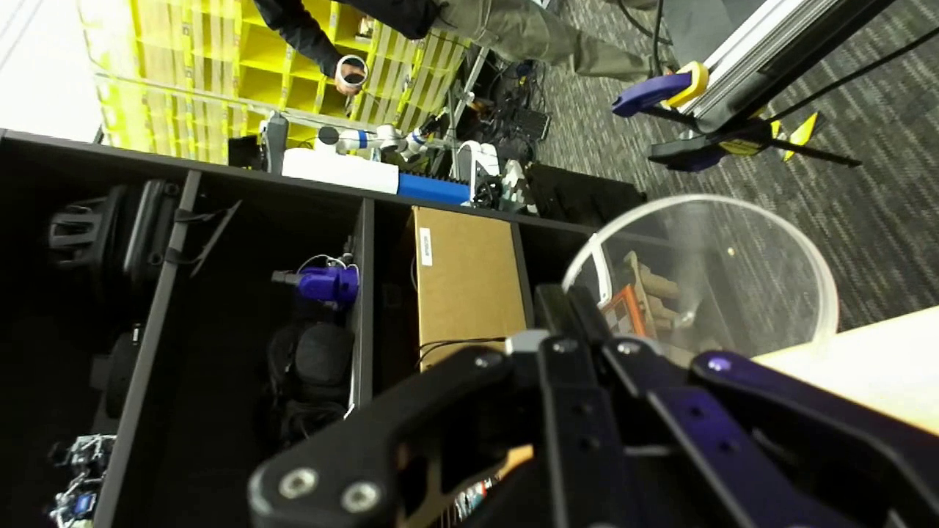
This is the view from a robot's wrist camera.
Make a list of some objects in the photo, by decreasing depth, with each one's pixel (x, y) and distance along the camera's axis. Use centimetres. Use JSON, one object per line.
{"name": "brown cardboard box", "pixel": [469, 287], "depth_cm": 134.3}
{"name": "purple plastic device", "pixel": [337, 284], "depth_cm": 129.5}
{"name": "black shelf unit", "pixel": [186, 449], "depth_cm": 124.7}
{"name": "blue and yellow clamp", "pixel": [676, 89], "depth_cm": 46.0}

